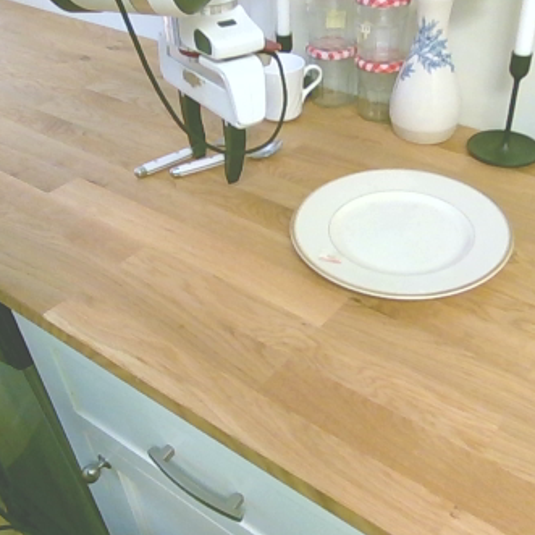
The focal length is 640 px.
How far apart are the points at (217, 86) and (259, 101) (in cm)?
5.3
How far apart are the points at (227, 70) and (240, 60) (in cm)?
2.1
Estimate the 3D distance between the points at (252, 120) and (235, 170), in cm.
10.0
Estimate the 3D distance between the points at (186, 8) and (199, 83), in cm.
15.3
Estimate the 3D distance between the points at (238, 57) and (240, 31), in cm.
2.9
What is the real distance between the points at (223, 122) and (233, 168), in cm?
6.5
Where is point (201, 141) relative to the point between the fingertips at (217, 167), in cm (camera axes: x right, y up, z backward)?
-2.4, 3.7, -1.2
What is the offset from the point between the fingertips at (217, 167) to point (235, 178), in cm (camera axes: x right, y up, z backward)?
2.9, -1.9, 3.3
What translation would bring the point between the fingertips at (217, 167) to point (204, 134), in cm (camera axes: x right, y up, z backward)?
-1.9, 4.5, -1.1
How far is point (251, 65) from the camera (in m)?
0.696
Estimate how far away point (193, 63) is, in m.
0.756
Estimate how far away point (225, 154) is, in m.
0.786
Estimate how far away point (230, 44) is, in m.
0.673
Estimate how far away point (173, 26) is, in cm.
70.0
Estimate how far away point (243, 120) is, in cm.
71.2
